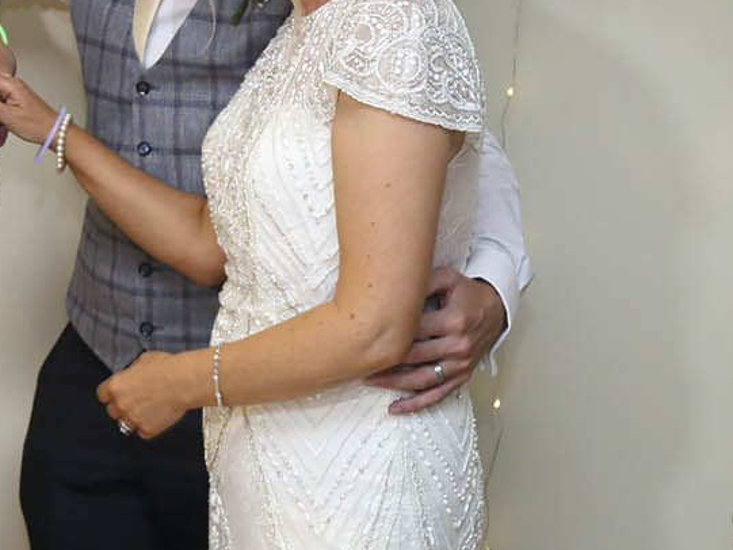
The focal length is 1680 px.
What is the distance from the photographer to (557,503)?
275 cm

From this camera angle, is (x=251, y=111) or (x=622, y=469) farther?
(x=622, y=469)

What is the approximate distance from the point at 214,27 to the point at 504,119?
56cm

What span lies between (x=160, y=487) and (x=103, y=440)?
11cm

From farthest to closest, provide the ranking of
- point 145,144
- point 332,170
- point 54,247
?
point 54,247, point 145,144, point 332,170

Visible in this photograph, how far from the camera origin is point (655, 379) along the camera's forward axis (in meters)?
2.69

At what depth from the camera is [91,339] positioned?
2.49 metres

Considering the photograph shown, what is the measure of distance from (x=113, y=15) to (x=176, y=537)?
0.79 m

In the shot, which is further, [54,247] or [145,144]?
[54,247]

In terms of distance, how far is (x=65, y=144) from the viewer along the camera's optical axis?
87.9 inches

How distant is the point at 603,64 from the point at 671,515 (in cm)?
72

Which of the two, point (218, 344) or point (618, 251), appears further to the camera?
point (618, 251)

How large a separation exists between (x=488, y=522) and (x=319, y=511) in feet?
2.75

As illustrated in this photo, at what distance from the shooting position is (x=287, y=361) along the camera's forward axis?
1.87 m

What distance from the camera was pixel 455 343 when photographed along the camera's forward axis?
79.9 inches

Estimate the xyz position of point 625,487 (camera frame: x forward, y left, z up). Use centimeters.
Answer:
(272, -40, -33)

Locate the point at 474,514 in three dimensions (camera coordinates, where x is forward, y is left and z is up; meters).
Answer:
(2.08, -0.13, -0.29)

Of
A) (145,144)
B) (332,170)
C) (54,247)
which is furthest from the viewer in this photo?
(54,247)

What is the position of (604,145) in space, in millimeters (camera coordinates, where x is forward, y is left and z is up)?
(2638, -366, 201)

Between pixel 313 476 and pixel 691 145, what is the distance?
3.15ft

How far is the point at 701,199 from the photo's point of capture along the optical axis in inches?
103

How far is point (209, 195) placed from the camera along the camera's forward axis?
2.05 m

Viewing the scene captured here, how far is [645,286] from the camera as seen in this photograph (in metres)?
2.67
